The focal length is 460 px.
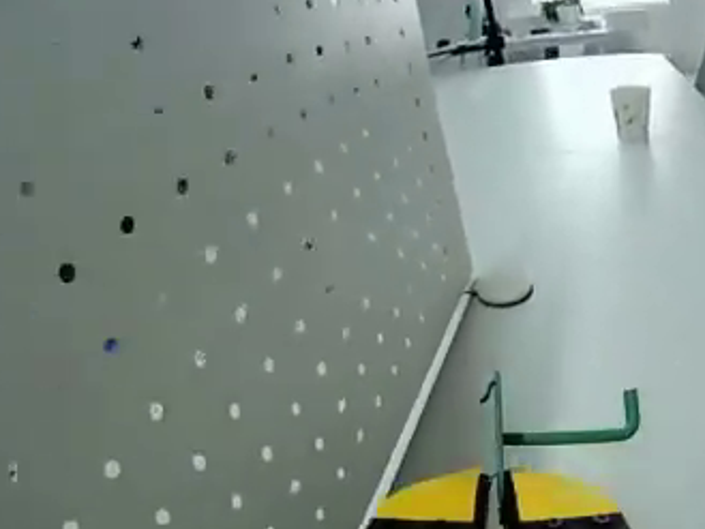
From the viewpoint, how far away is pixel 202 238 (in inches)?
6.14

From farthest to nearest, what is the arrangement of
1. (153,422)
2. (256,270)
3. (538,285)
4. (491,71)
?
1. (491,71)
2. (538,285)
3. (256,270)
4. (153,422)

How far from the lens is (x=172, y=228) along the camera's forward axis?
14.5 centimetres

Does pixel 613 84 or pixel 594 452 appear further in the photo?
pixel 613 84

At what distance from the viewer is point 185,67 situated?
14.3cm

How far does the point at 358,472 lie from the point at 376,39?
0.251 meters

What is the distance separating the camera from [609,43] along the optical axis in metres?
2.820

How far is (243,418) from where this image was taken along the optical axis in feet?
0.551

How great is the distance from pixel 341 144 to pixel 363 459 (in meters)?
0.169

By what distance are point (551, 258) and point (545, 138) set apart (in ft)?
1.311

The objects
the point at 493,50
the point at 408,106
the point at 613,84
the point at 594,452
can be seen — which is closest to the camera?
the point at 594,452

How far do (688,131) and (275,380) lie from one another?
746 millimetres

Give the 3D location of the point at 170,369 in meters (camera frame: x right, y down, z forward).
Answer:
(-0.063, 0.034, 0.142)

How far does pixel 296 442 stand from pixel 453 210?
0.239m

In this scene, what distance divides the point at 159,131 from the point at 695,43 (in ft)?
18.683

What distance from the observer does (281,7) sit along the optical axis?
0.595ft

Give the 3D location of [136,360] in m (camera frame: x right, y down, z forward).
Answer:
(-0.071, 0.029, 0.130)

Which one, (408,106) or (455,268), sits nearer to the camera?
(408,106)

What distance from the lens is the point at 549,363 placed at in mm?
294

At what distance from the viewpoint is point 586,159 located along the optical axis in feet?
1.913

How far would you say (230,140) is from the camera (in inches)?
6.53

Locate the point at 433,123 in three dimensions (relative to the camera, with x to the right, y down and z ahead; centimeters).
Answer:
(5.9, -10.8, 33.1)

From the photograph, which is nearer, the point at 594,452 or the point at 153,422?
the point at 153,422
